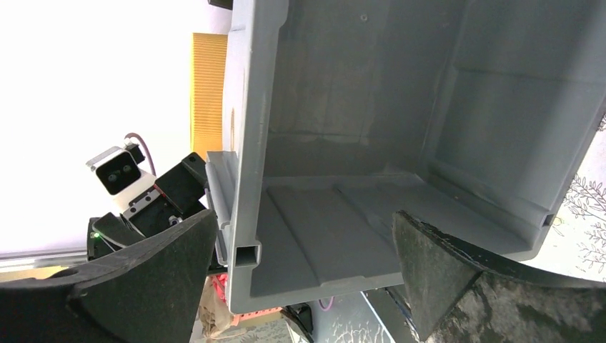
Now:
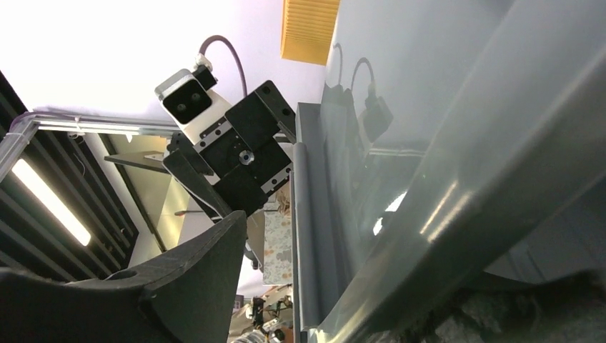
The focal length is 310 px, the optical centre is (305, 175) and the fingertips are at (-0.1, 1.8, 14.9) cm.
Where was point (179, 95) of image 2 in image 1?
[110, 166]
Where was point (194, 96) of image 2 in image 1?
[125, 167]
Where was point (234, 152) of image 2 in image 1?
[163, 217]
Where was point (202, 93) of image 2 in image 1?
[133, 165]
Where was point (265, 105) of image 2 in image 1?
[192, 170]
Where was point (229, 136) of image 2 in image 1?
[158, 204]
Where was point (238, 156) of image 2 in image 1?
[167, 221]
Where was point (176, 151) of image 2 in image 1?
[108, 214]
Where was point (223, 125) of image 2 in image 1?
[152, 193]
